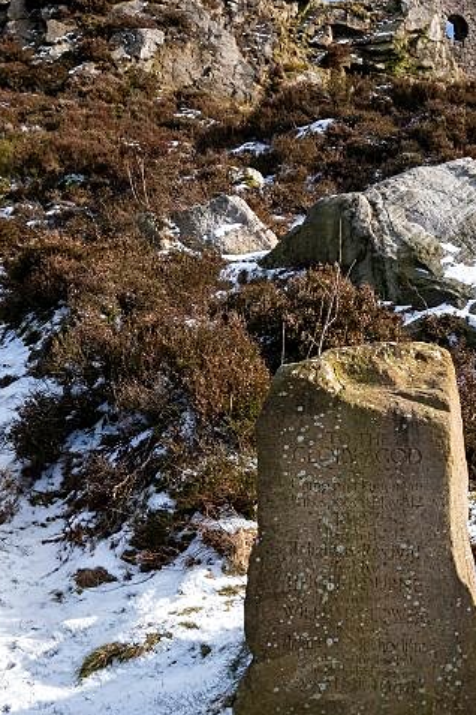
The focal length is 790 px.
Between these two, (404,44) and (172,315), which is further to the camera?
(404,44)

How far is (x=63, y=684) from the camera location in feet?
15.3

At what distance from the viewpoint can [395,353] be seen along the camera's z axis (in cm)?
410

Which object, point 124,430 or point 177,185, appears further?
point 177,185

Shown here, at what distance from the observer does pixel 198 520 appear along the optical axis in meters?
5.90

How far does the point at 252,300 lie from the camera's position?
803 centimetres

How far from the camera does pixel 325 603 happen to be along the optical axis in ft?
12.5

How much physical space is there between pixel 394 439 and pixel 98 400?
13.7ft

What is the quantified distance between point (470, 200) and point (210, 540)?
5.75 metres

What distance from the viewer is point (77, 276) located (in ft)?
28.8

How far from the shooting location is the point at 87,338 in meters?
7.74

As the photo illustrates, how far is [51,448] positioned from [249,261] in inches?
140

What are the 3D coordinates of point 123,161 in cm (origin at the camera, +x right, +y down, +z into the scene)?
(-179, -312, 1242)

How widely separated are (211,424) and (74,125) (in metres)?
9.61

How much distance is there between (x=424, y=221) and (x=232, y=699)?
6.33 meters

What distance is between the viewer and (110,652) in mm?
4798

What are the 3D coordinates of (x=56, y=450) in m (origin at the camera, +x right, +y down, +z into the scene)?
(-1.55, 0.78, 7.05)

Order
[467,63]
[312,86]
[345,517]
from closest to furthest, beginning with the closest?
[345,517] → [312,86] → [467,63]

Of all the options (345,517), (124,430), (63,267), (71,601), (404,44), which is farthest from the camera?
(404,44)

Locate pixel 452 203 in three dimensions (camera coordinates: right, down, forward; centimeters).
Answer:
(260, -188, 930)

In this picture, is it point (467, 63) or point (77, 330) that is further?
point (467, 63)

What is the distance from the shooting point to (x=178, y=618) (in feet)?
16.5

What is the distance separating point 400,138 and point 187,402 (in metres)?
9.08
